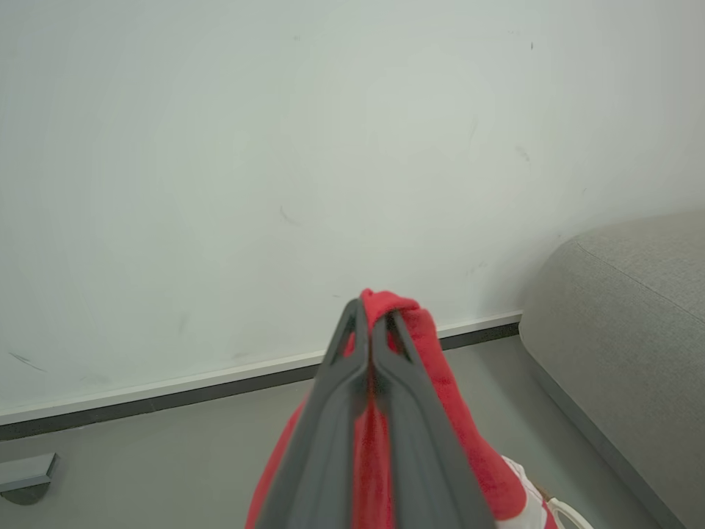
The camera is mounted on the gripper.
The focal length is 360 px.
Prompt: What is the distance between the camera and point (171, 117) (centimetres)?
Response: 50.4

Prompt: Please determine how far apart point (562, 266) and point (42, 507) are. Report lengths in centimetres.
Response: 94.4

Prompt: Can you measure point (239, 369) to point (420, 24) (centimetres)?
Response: 67.6

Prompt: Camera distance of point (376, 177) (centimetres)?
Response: 60.9

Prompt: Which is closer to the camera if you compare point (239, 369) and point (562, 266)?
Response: point (562, 266)

